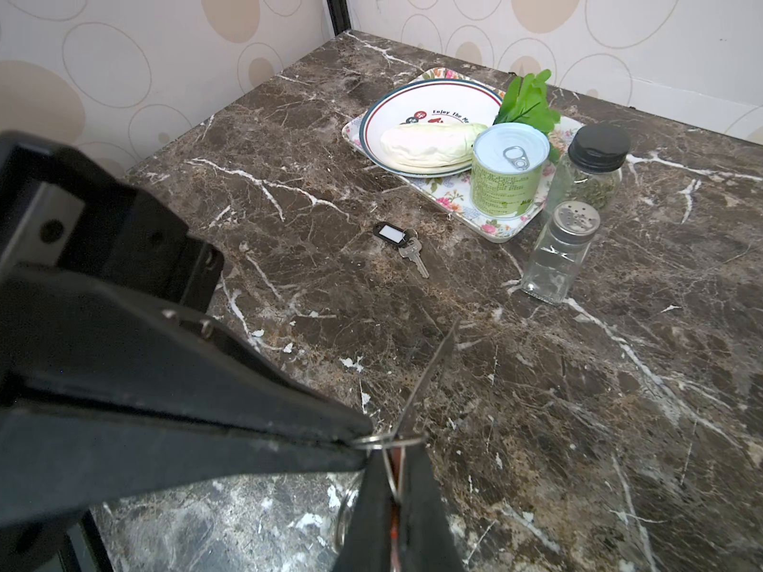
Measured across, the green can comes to 6.9 centimeters.
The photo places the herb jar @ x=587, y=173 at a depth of 26.4 centimeters.
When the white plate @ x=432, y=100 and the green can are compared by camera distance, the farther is the white plate.
